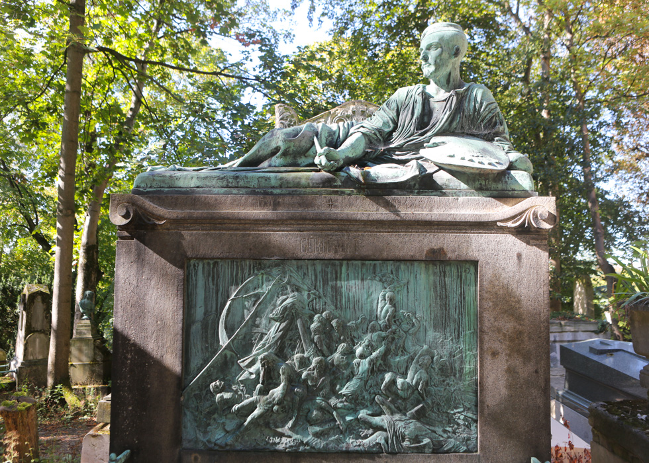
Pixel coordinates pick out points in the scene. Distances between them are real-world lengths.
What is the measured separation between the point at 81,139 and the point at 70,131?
2640 mm

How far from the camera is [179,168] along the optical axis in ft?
12.9

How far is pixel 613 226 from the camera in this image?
16.1 m

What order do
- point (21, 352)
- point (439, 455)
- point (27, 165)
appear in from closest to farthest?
point (439, 455), point (21, 352), point (27, 165)

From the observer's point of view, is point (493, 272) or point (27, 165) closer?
point (493, 272)

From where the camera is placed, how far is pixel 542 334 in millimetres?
3445

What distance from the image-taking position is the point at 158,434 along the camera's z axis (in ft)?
11.2

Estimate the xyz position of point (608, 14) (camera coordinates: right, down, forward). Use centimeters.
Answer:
(820, -627, 1352)

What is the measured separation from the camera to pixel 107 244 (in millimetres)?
16266

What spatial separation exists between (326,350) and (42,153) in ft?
43.8

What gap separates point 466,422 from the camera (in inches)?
135

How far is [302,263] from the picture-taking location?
3.54m

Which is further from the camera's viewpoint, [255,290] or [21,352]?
[21,352]

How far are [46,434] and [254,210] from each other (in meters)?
6.53

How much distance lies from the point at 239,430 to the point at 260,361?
1.70 feet

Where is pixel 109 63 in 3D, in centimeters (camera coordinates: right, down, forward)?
(-459, -359, 1002)

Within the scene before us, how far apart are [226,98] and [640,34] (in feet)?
38.0

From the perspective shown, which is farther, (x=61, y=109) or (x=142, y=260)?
(x=61, y=109)

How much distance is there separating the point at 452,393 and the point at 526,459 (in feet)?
2.24

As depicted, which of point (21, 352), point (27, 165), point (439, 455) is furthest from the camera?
point (27, 165)

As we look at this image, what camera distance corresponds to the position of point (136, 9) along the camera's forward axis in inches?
371

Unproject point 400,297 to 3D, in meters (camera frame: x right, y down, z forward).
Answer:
(0.57, 0.49, 3.52)

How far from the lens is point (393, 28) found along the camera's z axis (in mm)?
14500
